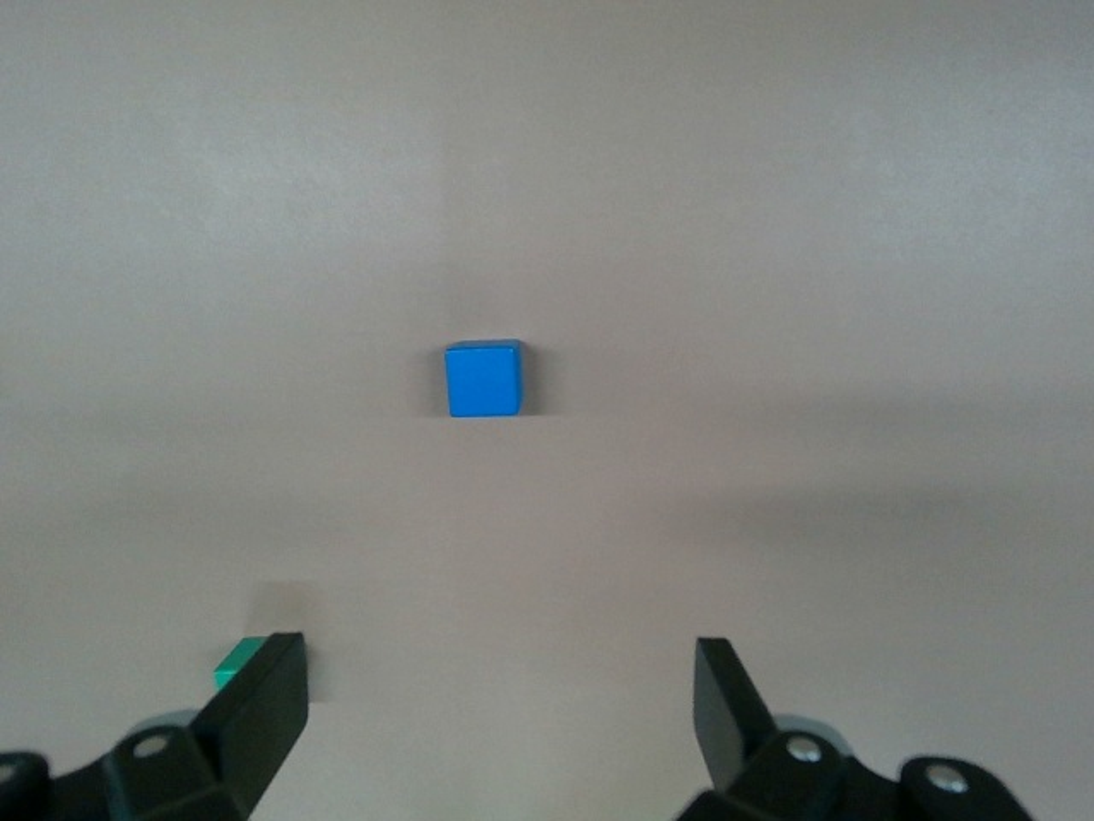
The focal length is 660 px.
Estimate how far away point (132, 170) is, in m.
0.492
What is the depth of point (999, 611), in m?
0.545
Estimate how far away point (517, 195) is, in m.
0.485
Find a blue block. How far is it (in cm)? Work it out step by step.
Position in the image: (484, 366)
Edge pixels: (482, 340), (486, 415)
Apparent size = √((486 - 482)² + (415 - 340)²) = 75 px
Actual size ≈ 5.5 cm
Depth = focal length · actual size / apparent size = 660 · 5.5 / 75 = 48.4 cm
